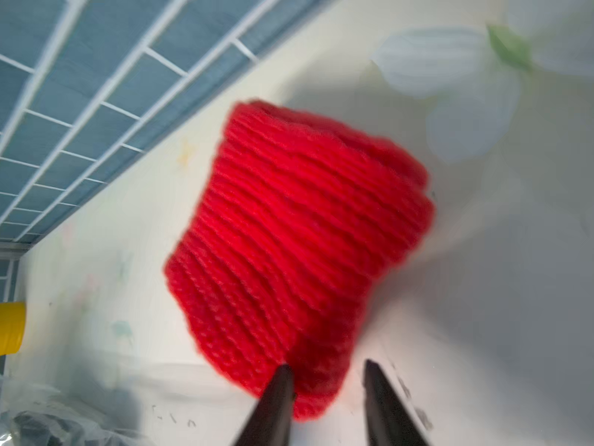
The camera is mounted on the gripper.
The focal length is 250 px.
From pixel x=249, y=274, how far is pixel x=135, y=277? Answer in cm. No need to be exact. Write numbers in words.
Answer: twenty-three centimetres
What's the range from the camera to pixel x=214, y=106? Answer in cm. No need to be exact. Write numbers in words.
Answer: twenty-four centimetres
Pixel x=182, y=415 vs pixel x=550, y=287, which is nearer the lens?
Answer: pixel x=550, y=287
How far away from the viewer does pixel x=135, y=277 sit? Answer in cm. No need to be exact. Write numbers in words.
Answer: twenty-eight centimetres
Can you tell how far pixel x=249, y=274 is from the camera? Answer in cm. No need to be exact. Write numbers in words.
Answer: eleven centimetres
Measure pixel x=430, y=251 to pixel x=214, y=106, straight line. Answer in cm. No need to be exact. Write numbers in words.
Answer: twenty-two centimetres
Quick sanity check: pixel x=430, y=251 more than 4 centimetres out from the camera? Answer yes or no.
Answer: yes
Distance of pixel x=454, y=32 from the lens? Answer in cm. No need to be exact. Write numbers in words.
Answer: twelve centimetres
